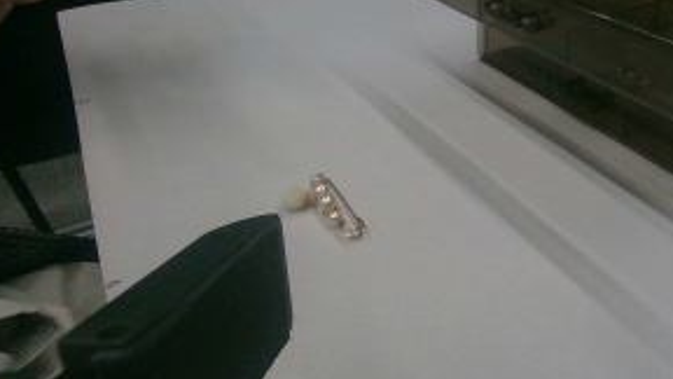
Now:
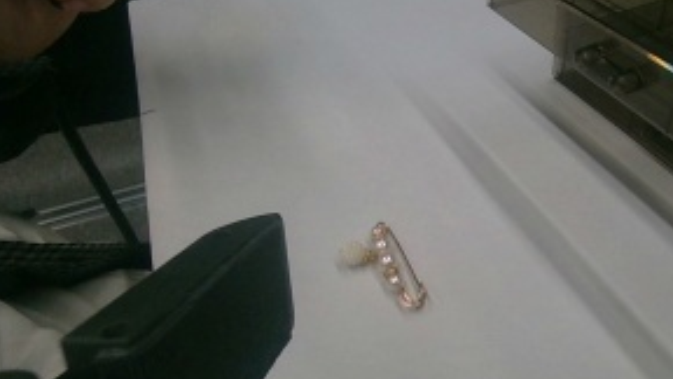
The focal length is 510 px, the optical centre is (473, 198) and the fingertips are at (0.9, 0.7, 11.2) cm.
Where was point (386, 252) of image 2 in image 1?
[326, 194]
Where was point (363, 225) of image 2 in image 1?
[302, 177]
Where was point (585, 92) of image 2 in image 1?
[507, 67]
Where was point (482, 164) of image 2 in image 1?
[413, 126]
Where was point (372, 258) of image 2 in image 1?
[312, 201]
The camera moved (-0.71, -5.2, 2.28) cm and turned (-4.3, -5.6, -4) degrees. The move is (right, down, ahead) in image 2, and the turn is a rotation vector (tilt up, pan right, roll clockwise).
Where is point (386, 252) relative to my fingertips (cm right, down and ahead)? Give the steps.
In image 1: (326, 194)
Lens distortion: small
Without the rotation = (326, 194) rotated by (4.3, 5.6, 4) degrees = (380, 148)
Parallax in y = 148 − 252 = -104 px
Pixels from centre = 148 − 198 = -50 px
Depth = (focal length × move down − pixels from centre × move ahead) / parallax = (510 × (-5.2) − (-50) × 2.28) / (-104) = (-2652 − (-114)) / (-104) = -2538 / (-104) = 24.4 cm
Right of the camera = (x − centre x) × depth / focal length = (386 − 473) × 24.4 / 510 = -4.2 cm
Down from the camera = (y − centre y) × depth / focal length = (252 − 198) × 24.4 / 510 = 2.6 cm
Offset = (right, down, depth) − fingertips = (-4.2, 2.6, 24.4) − (0.9, 0.7, 11.2) = (-5.1, 1.9, 13.2) cm
Between the fingers? no
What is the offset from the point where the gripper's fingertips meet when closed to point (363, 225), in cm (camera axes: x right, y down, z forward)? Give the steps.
In image 1: (302, 177)
Lens distortion: small
Without the rotation = (302, 177) rotated by (4.3, 5.6, 4) degrees = (358, 130)
Parallax in y = 130 − 225 = -95 px
Pixels from centre = 130 − 198 = -68 px
Depth = (focal length × move down − pixels from centre × move ahead) / parallax = (510 × (-5.2) − (-68) × 2.28) / (-95) = (-2652 − (-155.04)) / (-95) = -2496.96 / (-95) = 26.3 cm
Right of the camera = (x − centre x) × depth / focal length = (363 − 473) × 26.3 / 510 = -5.7 cm
Down from the camera = (y − centre y) × depth / focal length = (225 − 198) × 26.3 / 510 = 1.4 cm
Offset = (right, down, depth) − fingertips = (-5.7, 1.4, 26.3) − (0.9, 0.7, 11.2) = (-6.6, 0.7, 15.1) cm
Between the fingers? no
